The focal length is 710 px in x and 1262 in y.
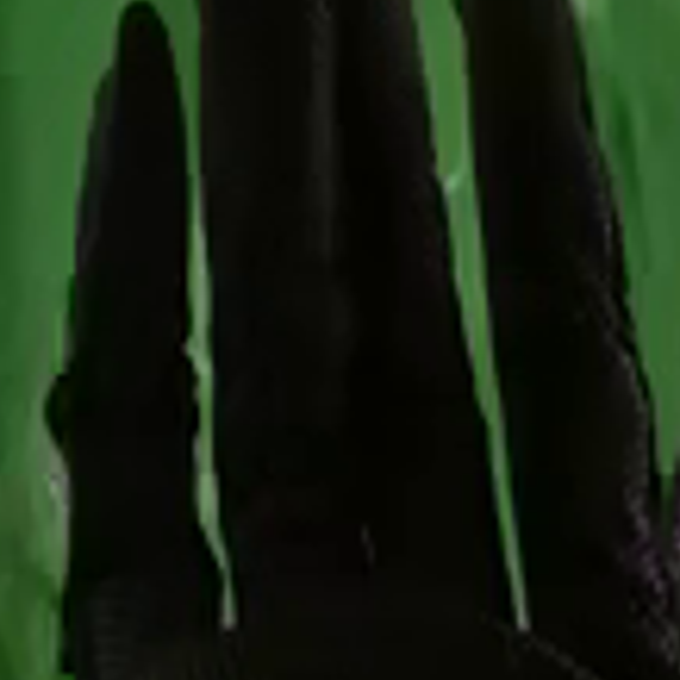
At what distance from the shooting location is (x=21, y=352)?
4.227 feet

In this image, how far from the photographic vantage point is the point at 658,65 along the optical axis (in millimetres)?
1379

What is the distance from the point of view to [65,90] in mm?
1244

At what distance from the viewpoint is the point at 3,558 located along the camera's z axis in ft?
4.321

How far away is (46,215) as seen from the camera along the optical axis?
1266 mm

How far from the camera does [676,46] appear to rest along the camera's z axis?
1.378 meters

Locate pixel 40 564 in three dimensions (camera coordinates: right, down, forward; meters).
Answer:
(-0.545, 0.229, 1.334)

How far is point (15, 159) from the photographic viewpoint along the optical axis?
124.5 cm

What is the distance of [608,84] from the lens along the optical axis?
4.505 feet

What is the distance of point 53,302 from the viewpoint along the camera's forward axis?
50.67 inches

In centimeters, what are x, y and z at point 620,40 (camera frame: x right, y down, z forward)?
(56.2, -33.7, 136.0)
